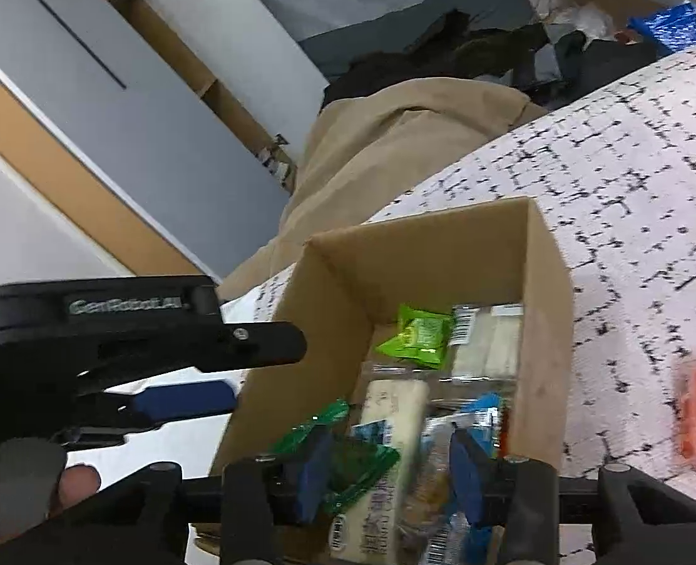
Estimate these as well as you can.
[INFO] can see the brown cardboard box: Yes
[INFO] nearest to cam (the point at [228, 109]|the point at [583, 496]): The point at [583, 496]
